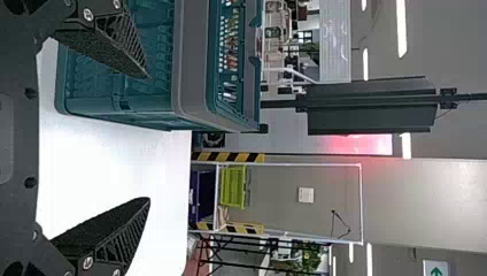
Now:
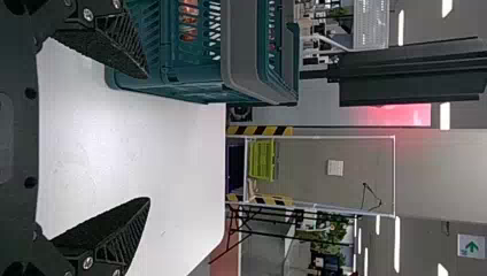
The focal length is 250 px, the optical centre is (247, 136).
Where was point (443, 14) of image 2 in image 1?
[400, 54]
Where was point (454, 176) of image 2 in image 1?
[415, 203]
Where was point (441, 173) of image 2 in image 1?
[404, 200]
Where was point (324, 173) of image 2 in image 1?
[295, 200]
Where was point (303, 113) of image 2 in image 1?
[275, 140]
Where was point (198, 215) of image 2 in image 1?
[155, 246]
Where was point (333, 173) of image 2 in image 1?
[304, 200]
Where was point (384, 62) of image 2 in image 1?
[347, 95]
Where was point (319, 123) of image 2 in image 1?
[290, 151]
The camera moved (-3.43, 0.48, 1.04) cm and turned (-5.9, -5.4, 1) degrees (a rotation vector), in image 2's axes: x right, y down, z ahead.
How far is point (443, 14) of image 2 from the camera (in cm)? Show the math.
Match in image 1: (400, 54)
Lens distortion: small
Corrected for the turn = (400, 54) rotated by (5.9, 5.4, -1) degrees = (440, 14)
Shift in x = 440 − 443 = -3 px, too small to triangulate
Depth by eye ≈ 369.1 cm
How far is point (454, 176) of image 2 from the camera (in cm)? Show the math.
Match in image 1: (415, 203)
Lens distortion: small
Corrected for the turn = (415, 203) rotated by (5.9, 5.4, -1) degrees = (448, 177)
Shift in x = 448 − 454 = -6 px, too small to triangulate
Depth by eye ≈ 186.7 cm
